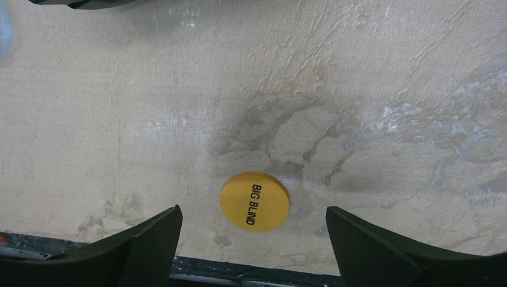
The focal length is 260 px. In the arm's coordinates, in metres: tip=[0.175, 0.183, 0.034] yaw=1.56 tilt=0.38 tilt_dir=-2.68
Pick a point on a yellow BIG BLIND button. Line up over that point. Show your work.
Yellow BIG BLIND button: at (254, 197)
Spot straight below the gripper: (261, 186)
Offset right in the image ≈ -0.005 m
Offset up in the image ≈ -0.009 m
Image right, in the arm's axes = (cos(yaw), sin(yaw)) = (cos(1.56), sin(1.56)) = (0.011, 1.000)
Image up, in the arm's axes = (-sin(yaw), cos(yaw)) = (-1.000, 0.011)
Move = offset right × image right + offset up × image up = -0.005 × (0.011, 1.000) + (-0.009) × (-1.000, 0.011) = (0.009, -0.005) m
New position = tip + move = (0.175, 0.183) + (0.009, -0.005) = (0.184, 0.178) m
Length of the move = √(0.009² + (-0.005)²) = 0.010 m
Lined up before moving (within 0.02 m)? 0.010 < 0.02, so yes
